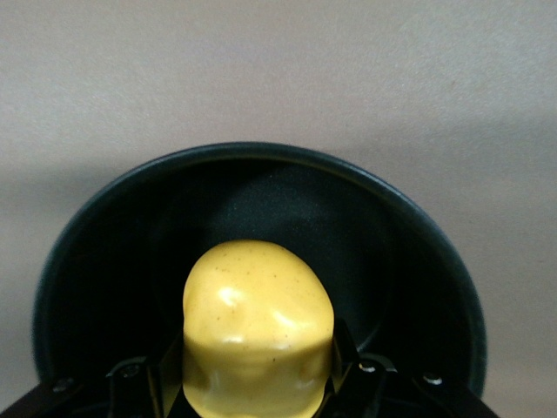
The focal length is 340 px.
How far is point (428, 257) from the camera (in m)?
0.129
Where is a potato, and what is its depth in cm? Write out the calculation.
Pixel: (258, 326)
Opposite edges: (183, 329), (332, 329)
Span in the image = 332 - 183 = 149 px
Real span ≈ 6.2 cm
Distance from the camera = focal length · real span / span in the image = 340 · 6.2 / 149 = 14.1 cm
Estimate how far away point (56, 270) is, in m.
0.123
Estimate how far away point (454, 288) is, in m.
0.111
